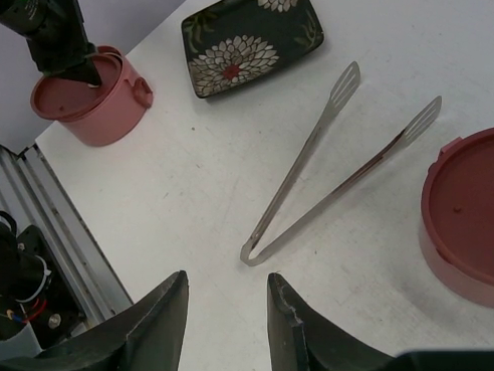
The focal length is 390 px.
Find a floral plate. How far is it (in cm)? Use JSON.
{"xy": [253, 33], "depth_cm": 58.7}
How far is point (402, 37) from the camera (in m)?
0.498
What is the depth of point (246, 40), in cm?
58.6
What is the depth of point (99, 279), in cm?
53.1
